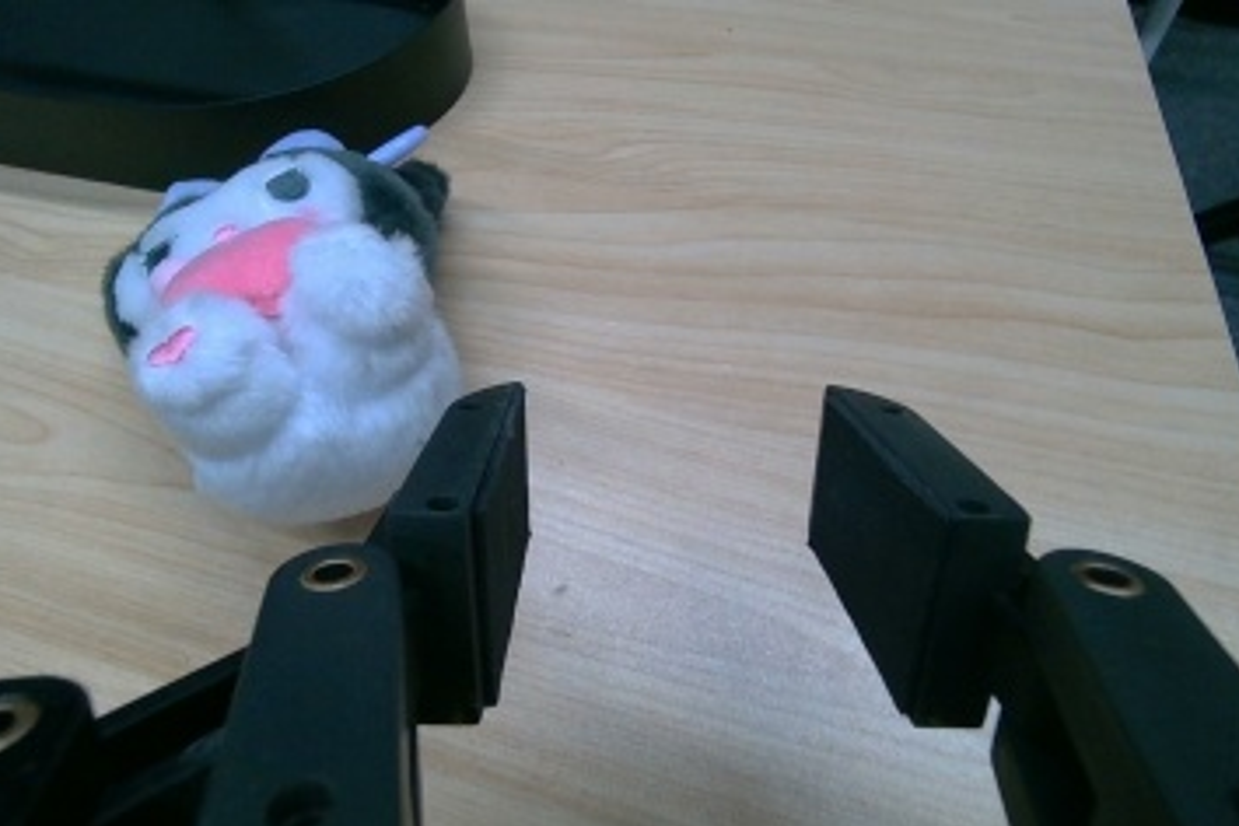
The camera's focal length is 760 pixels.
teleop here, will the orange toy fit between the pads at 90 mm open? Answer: The camera can't see the orange toy from here.
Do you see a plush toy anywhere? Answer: Yes
